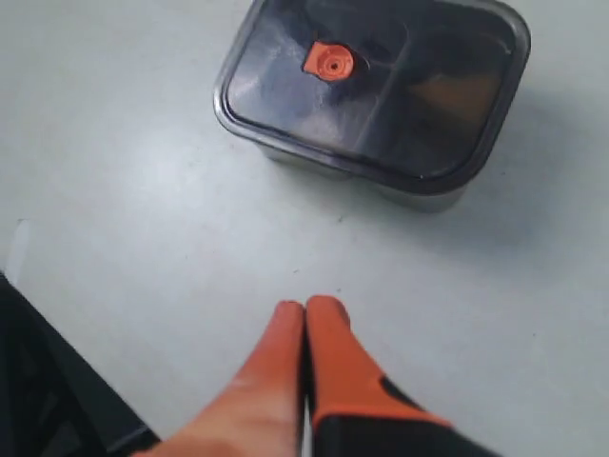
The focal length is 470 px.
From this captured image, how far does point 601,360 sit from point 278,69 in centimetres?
30.9

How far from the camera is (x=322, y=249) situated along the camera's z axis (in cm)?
40.7

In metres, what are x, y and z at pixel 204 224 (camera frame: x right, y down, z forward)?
(-0.095, 0.016, 0.449)

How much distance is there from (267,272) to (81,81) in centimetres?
34.9

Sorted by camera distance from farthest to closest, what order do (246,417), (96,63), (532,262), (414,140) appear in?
(96,63)
(532,262)
(414,140)
(246,417)

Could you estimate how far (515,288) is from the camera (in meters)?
0.355

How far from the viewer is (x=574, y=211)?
1.198 feet

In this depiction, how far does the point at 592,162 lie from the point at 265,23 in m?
0.283

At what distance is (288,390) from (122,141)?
1.614 ft

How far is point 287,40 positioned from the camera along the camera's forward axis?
36.5cm

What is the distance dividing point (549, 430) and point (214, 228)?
0.308 metres

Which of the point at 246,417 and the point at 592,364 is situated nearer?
the point at 246,417

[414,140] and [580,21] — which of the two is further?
[580,21]

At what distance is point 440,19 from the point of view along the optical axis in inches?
13.05

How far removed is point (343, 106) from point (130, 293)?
265mm

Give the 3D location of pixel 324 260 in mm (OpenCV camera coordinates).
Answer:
(18, 45, 403)

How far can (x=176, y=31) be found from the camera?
21.92 inches

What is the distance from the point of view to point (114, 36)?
0.584m

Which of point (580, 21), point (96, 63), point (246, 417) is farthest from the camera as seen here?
point (96, 63)

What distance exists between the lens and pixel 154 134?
0.509 m

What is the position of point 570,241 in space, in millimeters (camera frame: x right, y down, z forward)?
(202, 25, 358)

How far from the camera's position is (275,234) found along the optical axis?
428 mm
